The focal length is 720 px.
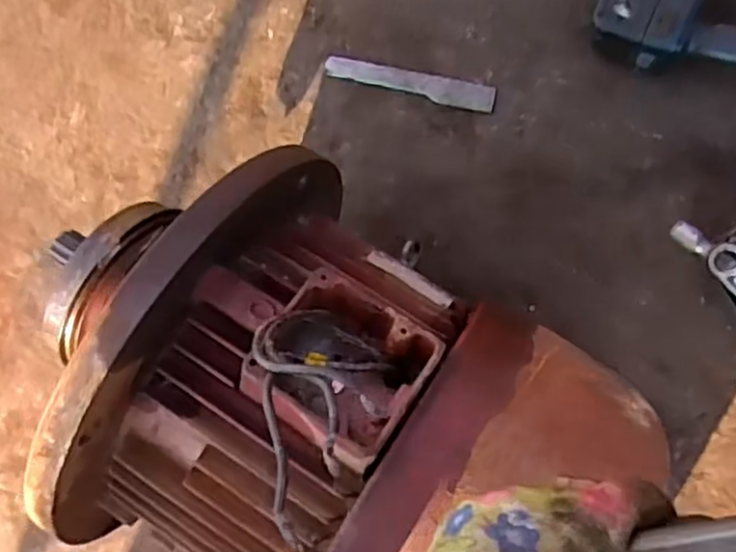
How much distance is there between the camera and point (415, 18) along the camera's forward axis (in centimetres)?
75.9

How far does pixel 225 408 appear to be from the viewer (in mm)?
474

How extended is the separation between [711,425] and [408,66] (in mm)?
469

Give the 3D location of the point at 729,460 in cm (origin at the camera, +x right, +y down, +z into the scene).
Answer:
(33.7, 17.2, 67.1)

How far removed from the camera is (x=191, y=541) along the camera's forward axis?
0.52 metres

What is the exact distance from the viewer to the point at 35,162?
0.89 metres

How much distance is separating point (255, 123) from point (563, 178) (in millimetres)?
344

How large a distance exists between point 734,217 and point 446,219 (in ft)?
0.90

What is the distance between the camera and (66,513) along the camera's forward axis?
501 mm

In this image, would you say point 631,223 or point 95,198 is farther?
point 95,198

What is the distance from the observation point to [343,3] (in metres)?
0.78

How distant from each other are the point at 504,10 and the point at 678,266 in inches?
12.12

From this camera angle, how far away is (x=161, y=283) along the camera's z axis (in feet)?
1.44

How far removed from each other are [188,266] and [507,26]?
0.45 m

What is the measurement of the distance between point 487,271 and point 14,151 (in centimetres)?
60.5

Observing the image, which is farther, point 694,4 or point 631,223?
point 631,223

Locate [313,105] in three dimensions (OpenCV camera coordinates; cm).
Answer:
(-5.9, -18.7, 78.9)

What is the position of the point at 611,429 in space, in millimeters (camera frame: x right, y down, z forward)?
(158, 100, 468)

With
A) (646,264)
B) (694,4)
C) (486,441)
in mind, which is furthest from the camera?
(646,264)

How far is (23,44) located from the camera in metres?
0.90

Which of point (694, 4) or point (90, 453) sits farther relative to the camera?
point (694, 4)

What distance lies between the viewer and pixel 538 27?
0.72 m

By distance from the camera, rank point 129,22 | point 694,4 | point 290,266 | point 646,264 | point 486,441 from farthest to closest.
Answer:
1. point 129,22
2. point 646,264
3. point 694,4
4. point 290,266
5. point 486,441
